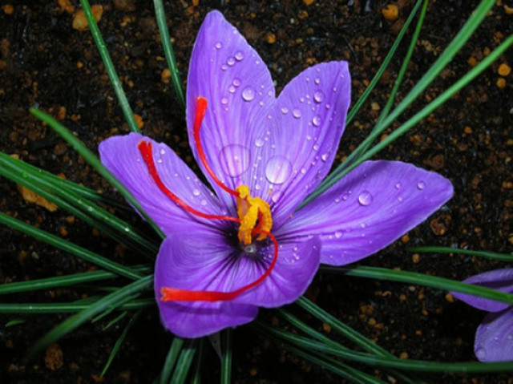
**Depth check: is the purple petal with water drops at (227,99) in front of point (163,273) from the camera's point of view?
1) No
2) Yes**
1)

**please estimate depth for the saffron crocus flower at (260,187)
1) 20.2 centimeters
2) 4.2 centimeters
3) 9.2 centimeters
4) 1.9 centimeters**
1)

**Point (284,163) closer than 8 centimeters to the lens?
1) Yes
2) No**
2)

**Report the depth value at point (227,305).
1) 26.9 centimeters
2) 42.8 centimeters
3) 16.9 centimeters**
3)

